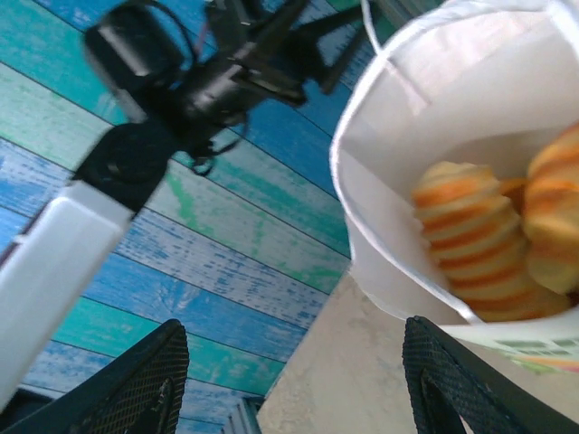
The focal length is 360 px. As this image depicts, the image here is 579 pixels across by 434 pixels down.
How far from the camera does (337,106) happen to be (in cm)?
58.0

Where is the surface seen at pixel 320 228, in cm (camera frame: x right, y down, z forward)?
(5.5, 2.4, 62.9)

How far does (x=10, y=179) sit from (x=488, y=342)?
532 mm

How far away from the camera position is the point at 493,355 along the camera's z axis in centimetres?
35.5

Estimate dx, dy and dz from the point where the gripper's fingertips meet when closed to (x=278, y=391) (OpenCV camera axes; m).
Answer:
(-0.021, 0.270, 0.508)

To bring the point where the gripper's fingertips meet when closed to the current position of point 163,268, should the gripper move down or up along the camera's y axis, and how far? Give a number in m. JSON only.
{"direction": "down", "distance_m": 0.051}

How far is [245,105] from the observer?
295 millimetres

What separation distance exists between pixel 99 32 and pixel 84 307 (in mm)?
408

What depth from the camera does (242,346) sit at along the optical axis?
0.641 meters

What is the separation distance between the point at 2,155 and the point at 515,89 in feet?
1.791

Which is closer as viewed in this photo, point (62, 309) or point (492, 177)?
point (492, 177)

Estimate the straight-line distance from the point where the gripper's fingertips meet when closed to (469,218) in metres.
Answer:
0.186

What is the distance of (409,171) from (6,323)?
31.8 cm

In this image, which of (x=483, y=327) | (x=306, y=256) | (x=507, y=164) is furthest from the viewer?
(x=306, y=256)

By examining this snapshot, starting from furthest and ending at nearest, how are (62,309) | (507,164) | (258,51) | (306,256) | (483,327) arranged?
1. (306,256)
2. (507,164)
3. (62,309)
4. (258,51)
5. (483,327)

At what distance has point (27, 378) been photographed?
52.3 centimetres

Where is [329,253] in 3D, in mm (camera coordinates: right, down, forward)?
(73, 71, 651)

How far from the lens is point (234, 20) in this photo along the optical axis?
0.236 metres

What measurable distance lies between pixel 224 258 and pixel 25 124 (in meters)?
0.322

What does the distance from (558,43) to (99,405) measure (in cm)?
30.4

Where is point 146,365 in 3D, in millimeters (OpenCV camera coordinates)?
(-29, 30, 71)

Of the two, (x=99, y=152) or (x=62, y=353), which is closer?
(x=99, y=152)

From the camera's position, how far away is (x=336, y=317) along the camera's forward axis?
1.866 ft

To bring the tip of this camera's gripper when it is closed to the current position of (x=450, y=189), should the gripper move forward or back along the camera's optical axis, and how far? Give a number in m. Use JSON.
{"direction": "forward", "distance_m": 0.143}

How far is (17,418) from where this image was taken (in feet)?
0.958

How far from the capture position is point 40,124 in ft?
1.438
